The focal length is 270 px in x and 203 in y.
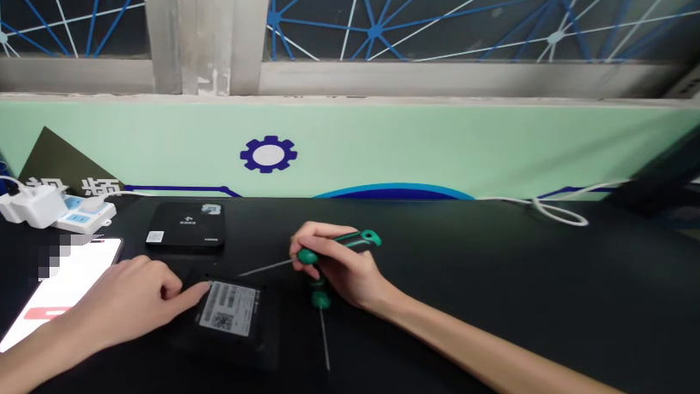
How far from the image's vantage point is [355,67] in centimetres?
49.4

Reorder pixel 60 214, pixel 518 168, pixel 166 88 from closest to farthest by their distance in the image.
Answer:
pixel 60 214 < pixel 166 88 < pixel 518 168

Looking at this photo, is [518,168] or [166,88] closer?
[166,88]

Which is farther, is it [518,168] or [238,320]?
[518,168]

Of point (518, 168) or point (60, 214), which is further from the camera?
point (518, 168)

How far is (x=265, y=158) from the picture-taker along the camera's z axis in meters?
0.44

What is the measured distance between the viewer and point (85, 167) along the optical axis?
32.4 cm

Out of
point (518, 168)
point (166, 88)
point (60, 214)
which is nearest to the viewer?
point (60, 214)

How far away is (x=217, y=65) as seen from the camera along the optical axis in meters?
0.34

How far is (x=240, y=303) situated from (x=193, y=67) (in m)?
0.42

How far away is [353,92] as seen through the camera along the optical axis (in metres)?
0.54

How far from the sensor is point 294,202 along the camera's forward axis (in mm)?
541

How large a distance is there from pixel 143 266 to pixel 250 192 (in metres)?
0.28

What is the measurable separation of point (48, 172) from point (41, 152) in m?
0.06

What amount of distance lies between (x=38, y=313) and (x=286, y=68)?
1.849ft

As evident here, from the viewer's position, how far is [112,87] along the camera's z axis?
1.053 feet

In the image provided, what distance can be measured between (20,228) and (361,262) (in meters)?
0.47

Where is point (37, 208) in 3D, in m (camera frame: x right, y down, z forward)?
(-0.386, 0.036, 0.232)

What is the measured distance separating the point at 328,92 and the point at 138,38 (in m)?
0.36

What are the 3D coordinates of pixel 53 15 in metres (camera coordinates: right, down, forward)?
(-0.409, -0.358, 0.212)

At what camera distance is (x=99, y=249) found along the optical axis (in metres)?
0.27

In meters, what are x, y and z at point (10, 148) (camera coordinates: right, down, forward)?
(-0.512, -0.085, 0.243)

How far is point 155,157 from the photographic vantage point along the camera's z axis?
0.36 metres
